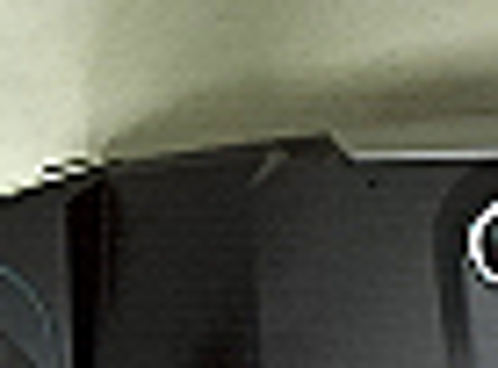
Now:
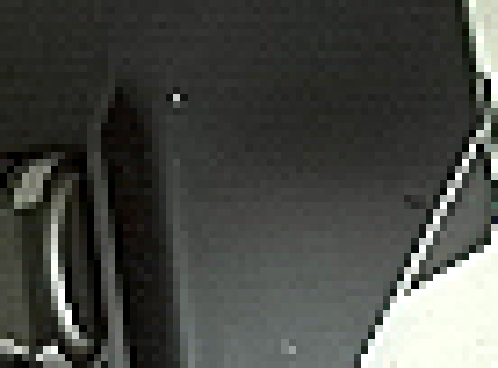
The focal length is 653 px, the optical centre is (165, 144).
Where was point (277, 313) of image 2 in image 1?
out of view
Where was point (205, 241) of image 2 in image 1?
out of view
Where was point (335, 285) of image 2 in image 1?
out of view
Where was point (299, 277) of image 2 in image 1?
out of view
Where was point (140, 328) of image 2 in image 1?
out of view
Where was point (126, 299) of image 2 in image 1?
out of view
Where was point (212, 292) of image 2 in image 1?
out of view
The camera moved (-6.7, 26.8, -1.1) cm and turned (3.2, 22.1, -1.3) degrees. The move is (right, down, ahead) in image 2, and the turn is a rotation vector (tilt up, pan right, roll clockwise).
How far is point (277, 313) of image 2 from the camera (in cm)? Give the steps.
Same point in image 1: out of view, so can't triangulate
Estimated depth ≈ 38.2 cm
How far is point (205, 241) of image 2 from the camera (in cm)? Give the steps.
Same point in image 1: out of view, so can't triangulate
Estimated depth ≈ 39.6 cm
